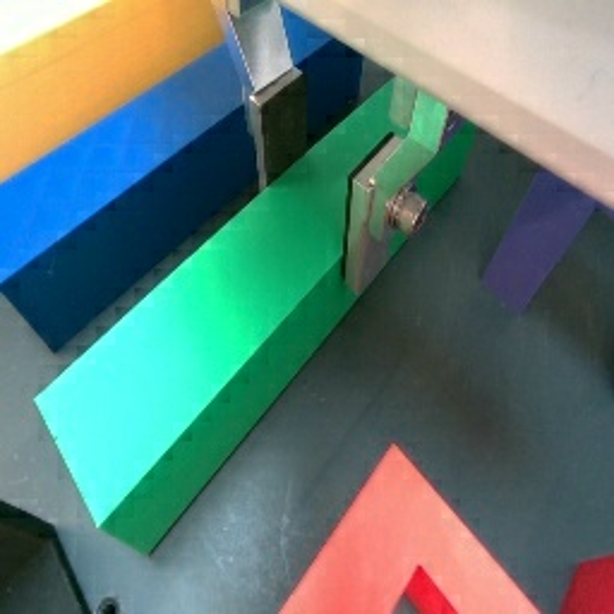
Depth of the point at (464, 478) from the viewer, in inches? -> approx. 5.4 inches
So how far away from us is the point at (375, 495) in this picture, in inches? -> approx. 4.2 inches
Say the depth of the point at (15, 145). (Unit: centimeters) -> approx. 17.3 centimeters
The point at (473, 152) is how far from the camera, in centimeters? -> approx. 21.4 centimeters
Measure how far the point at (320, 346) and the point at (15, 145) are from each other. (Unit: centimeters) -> approx. 15.8 centimeters
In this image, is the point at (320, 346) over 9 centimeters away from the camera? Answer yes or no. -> yes
